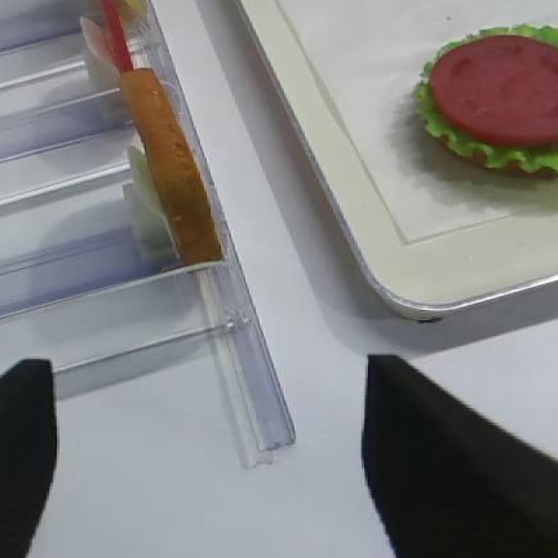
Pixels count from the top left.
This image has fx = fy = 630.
Question: Vertical misalignment, gripper frame, to the tomato slice at pixel (509, 89): how much and which way (cm)? Digits only. Count up as positive.
Answer: 2.8

Question: Which is the closer one to the gripper tips, the red strip at pixel (116, 35) or the tray at pixel (429, 278)?
Answer: tray

Question: What lateral offset do the fingertips have to make up to be aligned with the tomato slice at pixel (509, 89) (cm)? Digits only. Use signs: + is right.
Answer: 16.1

Question: The tomato slice at pixel (509, 89): still ahead of the fingertips after they advance 12 centimetres in the direction they face? Write 1 for yes and 0 for no.
Answer: 1

